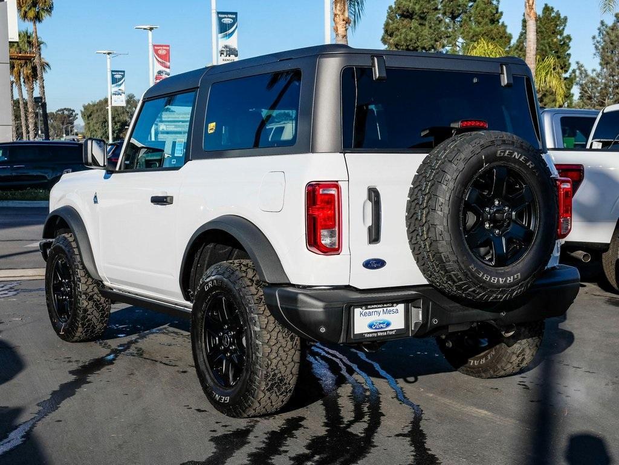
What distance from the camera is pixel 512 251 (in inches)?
172

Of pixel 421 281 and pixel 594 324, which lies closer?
pixel 421 281

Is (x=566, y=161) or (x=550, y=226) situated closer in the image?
(x=550, y=226)

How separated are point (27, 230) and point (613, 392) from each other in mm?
13557

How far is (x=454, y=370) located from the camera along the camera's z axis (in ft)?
19.5

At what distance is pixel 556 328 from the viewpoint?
7.39 metres

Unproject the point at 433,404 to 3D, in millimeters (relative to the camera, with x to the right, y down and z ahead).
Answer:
(758, 1046, 5086)

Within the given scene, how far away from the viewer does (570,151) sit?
27.9 ft

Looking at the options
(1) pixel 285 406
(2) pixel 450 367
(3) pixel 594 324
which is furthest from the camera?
(3) pixel 594 324

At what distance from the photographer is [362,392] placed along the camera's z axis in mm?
5336

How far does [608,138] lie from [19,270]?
7326 mm

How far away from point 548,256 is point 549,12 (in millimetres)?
45405

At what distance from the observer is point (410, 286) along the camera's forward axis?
175 inches

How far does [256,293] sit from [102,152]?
2400 mm

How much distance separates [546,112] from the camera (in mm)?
9789

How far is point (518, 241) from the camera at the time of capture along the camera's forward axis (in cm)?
438

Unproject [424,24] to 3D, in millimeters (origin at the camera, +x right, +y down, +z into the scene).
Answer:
(7184, -12953, 51969)

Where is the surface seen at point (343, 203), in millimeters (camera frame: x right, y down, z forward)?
(170, -149, 4227)

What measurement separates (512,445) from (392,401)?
0.95 meters

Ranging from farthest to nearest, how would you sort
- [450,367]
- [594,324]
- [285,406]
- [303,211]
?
[594,324], [450,367], [285,406], [303,211]

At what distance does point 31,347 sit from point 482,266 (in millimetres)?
4040

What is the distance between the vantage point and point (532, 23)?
72.1 ft
